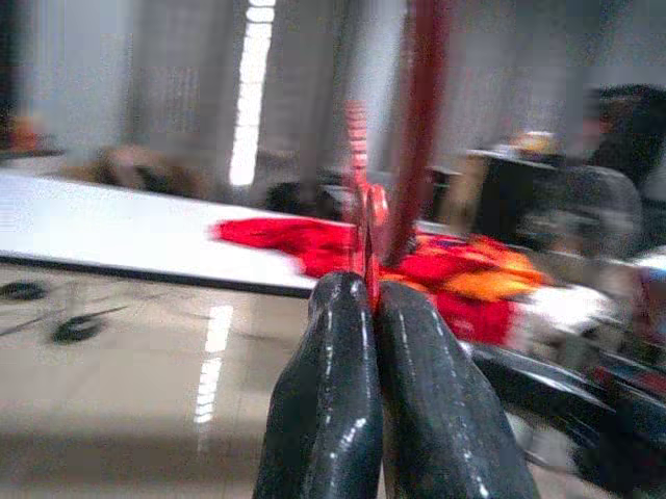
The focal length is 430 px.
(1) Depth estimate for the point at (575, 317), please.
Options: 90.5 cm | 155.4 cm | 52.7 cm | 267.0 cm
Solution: 90.5 cm
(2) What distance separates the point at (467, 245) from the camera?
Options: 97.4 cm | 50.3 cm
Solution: 97.4 cm
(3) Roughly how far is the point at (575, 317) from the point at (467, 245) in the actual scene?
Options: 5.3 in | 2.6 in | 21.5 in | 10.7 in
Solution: 10.7 in
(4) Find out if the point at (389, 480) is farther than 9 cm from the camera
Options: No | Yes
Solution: No
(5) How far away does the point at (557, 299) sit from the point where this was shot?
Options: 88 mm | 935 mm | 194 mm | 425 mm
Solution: 935 mm
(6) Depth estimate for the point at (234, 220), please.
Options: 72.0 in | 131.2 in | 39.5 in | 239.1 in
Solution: 39.5 in
